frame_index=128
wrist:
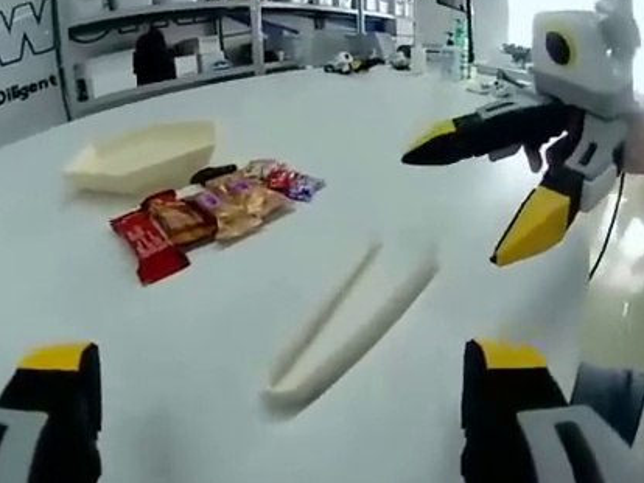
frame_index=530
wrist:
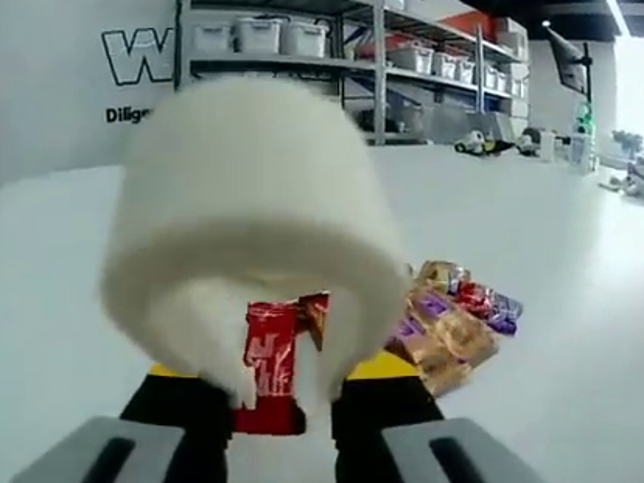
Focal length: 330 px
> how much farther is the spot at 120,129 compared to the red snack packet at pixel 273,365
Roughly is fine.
182 centimeters
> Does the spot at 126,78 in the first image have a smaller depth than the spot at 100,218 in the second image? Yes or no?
no
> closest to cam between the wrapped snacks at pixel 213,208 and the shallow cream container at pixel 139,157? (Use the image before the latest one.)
the wrapped snacks
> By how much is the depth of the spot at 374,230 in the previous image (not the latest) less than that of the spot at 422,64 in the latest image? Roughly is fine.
227 centimeters
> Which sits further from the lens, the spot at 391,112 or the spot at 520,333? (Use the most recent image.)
the spot at 391,112
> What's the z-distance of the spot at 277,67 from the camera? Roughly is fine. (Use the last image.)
217 centimeters
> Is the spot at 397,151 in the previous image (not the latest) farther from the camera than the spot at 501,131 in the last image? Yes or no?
no
